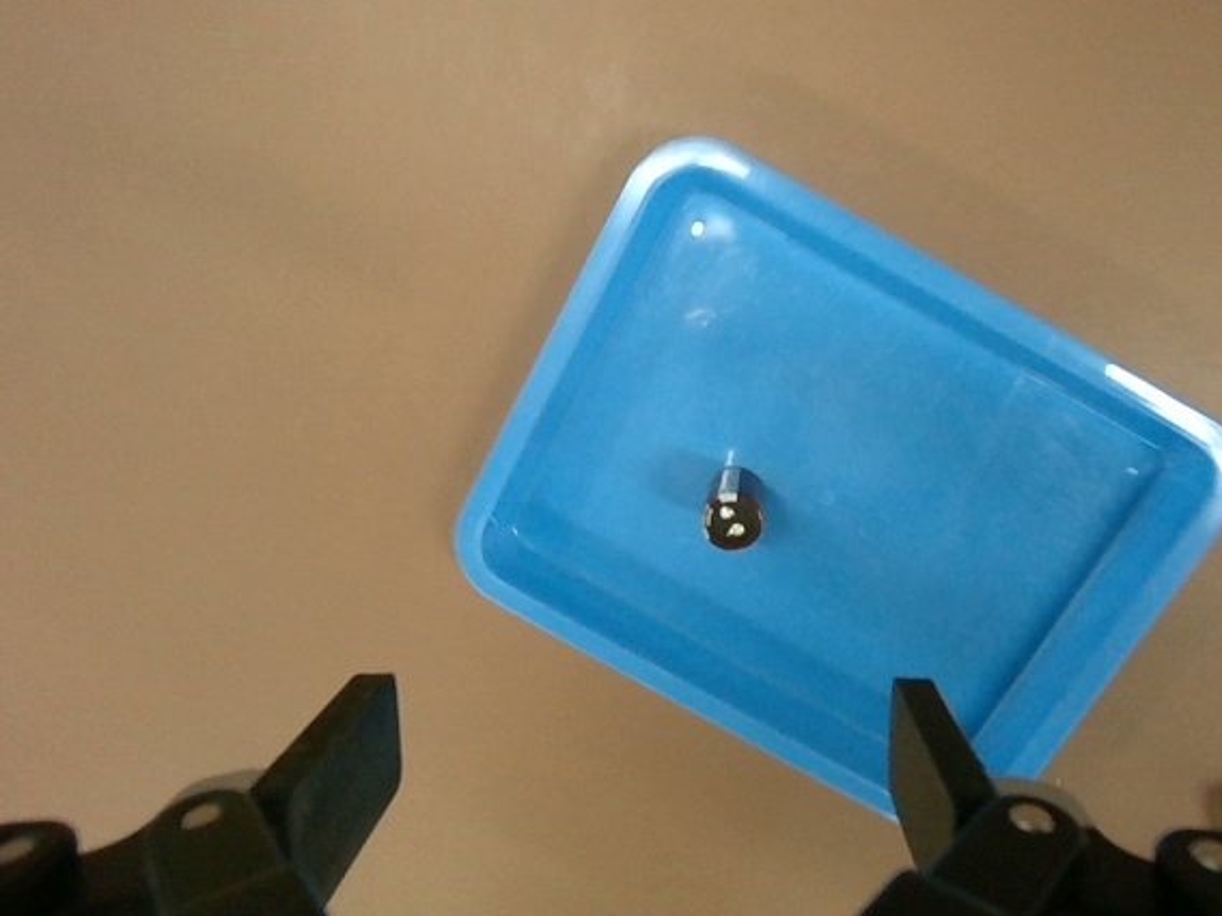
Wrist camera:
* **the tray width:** 0.333 metres
